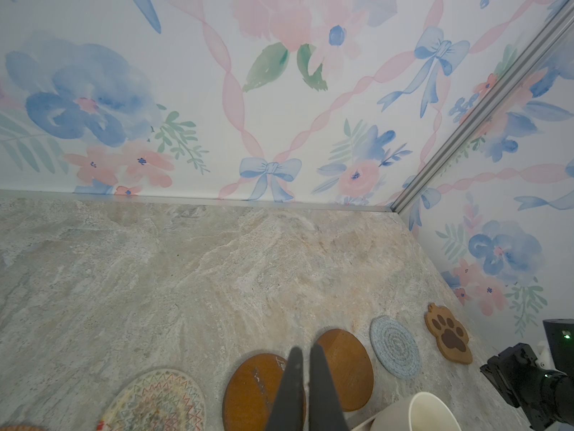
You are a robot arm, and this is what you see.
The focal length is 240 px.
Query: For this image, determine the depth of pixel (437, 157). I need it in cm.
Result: 70.0 centimetres
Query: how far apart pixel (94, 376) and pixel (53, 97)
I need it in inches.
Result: 13.0 inches
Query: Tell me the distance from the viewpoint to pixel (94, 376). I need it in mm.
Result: 280 millimetres
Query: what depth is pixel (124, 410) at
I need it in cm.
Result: 26.5 centimetres
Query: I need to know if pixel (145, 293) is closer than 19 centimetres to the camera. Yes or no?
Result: no
